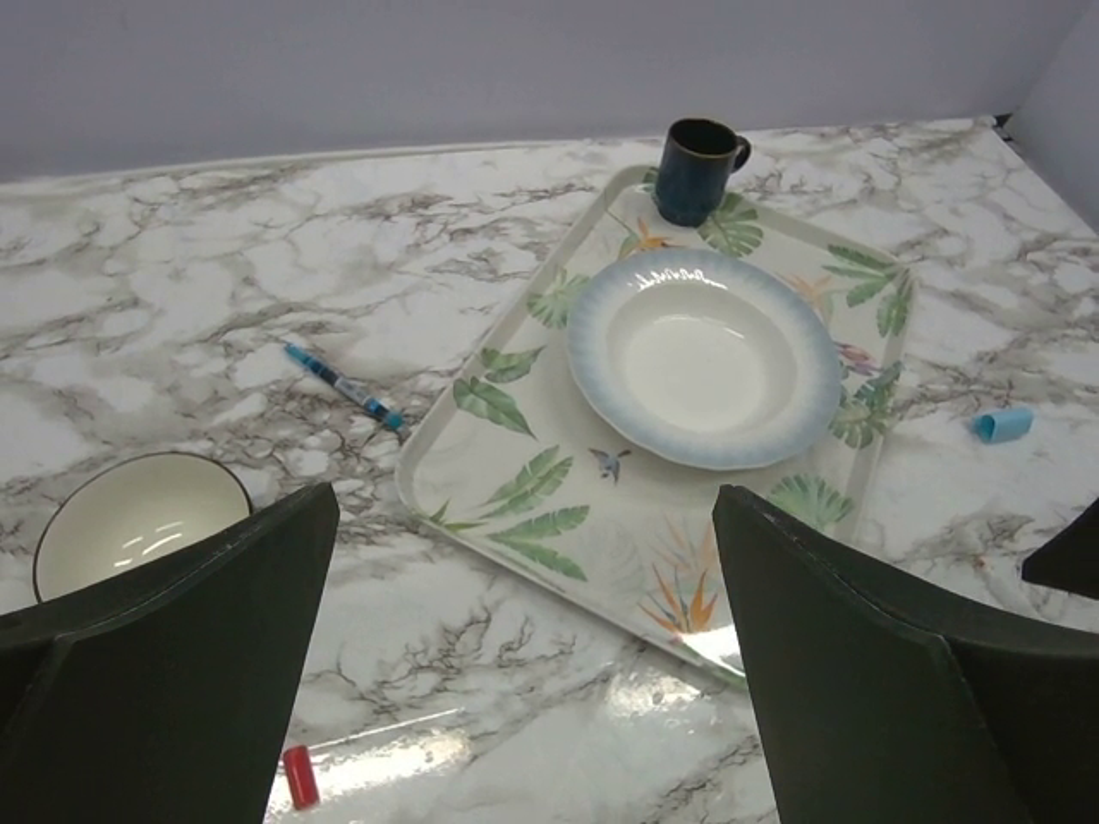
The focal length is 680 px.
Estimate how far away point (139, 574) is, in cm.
9.6
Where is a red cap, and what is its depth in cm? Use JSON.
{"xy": [296, 759], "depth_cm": 36.9}
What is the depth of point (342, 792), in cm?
36.6
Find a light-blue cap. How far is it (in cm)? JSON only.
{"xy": [1005, 424], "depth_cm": 52.7}
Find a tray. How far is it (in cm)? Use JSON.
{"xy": [509, 467], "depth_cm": 48.2}
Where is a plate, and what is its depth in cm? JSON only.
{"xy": [704, 359], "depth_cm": 53.5}
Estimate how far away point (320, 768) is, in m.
0.371
